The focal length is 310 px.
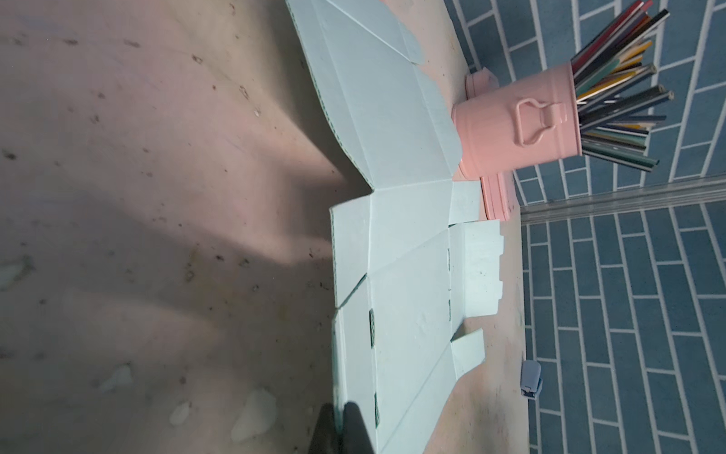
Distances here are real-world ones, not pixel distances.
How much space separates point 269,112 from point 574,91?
12.16 inches

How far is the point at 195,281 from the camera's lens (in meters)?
0.105

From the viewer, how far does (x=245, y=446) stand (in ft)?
0.366

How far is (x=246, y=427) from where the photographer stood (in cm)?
11.3

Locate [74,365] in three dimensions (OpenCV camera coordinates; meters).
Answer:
(-0.079, 0.035, 0.075)

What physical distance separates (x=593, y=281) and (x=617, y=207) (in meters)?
0.167

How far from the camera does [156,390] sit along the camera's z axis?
0.295 feet

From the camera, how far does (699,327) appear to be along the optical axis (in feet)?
1.921

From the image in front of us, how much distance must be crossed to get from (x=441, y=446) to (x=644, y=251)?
2.199ft

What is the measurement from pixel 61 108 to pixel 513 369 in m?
0.614

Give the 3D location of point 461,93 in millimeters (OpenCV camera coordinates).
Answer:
(130, -168, 436)

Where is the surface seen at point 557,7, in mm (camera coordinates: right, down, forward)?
(253, -269, 441)

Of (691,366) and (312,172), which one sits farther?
(691,366)

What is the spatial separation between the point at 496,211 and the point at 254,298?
1.372 feet

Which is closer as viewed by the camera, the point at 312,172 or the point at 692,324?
the point at 312,172

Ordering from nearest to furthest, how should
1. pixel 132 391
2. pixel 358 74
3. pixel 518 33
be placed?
pixel 132 391, pixel 358 74, pixel 518 33

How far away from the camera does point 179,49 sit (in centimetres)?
11.2

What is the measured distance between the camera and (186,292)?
0.334 ft

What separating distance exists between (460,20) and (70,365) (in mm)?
545

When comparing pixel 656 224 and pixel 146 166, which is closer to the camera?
pixel 146 166

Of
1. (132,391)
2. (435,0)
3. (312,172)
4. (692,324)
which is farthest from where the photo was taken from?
(692,324)

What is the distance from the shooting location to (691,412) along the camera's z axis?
541 millimetres

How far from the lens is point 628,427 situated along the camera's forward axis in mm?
568
